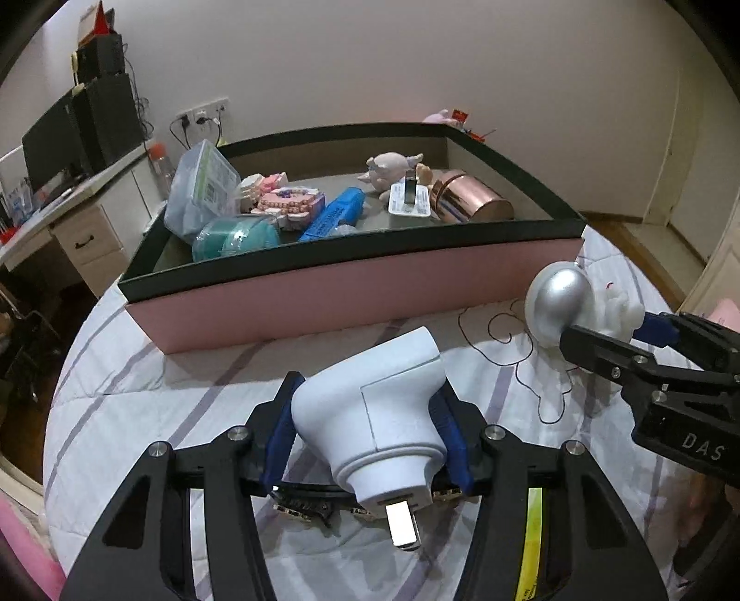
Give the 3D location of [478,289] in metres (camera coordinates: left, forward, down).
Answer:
(-0.067, 0.155, -0.008)

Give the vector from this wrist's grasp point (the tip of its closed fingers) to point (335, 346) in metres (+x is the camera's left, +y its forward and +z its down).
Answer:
(0.014, 0.020, -0.012)

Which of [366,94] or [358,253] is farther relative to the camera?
[366,94]

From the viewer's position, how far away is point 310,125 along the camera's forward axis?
3.419ft

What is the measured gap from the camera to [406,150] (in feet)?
0.98

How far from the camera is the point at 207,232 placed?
133 mm

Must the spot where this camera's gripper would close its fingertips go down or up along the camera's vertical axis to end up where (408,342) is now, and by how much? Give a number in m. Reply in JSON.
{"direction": "up", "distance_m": 0.022}

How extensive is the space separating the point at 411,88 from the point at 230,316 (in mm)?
1308

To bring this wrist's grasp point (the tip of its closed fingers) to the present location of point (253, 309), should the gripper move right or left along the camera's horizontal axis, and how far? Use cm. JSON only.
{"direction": "left", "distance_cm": 5.4}

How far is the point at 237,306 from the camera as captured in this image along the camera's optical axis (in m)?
0.13

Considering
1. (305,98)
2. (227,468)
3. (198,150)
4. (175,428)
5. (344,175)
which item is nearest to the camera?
(227,468)

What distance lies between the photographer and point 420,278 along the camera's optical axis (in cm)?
14.0

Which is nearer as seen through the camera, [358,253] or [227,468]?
[227,468]

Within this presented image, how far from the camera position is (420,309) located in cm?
15.8

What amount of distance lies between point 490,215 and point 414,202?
5.8 cm

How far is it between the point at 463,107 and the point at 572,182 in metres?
1.04

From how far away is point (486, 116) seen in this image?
1.10 metres

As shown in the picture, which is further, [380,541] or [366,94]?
[366,94]

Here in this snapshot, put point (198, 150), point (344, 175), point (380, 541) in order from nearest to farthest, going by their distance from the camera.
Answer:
point (380, 541) < point (198, 150) < point (344, 175)

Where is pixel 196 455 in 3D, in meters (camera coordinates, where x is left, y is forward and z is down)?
(0.051, 0.068, 0.047)

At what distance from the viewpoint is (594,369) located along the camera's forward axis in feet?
0.32

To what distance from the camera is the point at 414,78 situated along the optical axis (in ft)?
3.10

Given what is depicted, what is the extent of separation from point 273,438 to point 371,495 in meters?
0.03

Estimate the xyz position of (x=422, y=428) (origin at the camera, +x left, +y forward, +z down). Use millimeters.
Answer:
(-18, 79, 38)

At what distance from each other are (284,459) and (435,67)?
4.658 ft

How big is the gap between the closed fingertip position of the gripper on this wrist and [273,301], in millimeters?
56

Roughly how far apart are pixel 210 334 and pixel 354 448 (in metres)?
0.11
